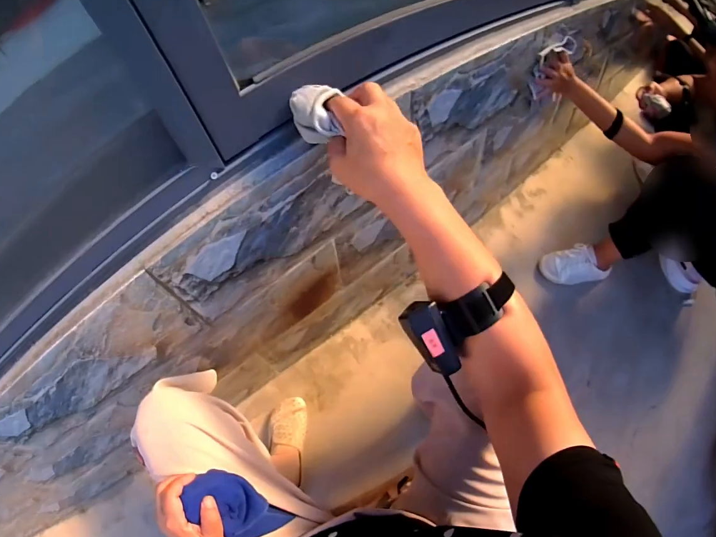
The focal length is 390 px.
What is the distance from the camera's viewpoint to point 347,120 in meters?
0.33

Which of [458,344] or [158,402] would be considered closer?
[458,344]

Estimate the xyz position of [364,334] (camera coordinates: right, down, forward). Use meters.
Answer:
(0.017, 0.159, 0.931)

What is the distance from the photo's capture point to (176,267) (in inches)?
15.75

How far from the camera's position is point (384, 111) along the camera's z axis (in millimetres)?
338

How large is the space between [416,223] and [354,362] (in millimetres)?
630

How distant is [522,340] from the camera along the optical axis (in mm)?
319

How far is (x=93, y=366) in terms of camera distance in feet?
1.32

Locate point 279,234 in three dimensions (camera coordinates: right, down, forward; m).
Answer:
(-0.101, -0.044, 0.495)

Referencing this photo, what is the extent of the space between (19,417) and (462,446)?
593 mm

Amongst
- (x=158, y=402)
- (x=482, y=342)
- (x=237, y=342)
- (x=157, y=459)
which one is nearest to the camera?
(x=482, y=342)

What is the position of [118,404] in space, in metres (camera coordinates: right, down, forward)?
(-0.378, 0.216, 0.502)

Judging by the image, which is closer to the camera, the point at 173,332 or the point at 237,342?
the point at 173,332

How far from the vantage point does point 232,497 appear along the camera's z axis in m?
0.38

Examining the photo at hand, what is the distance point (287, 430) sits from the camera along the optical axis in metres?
0.78

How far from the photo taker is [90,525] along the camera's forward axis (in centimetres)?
69.5

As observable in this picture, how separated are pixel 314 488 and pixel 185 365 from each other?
1.540 feet

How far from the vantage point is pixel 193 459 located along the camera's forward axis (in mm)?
400

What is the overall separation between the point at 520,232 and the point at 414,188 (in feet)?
2.76

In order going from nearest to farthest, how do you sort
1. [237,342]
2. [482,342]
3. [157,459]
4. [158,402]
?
[482,342] → [157,459] → [158,402] → [237,342]

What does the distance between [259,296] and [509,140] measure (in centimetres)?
67.4

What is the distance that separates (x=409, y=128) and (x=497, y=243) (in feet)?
2.53
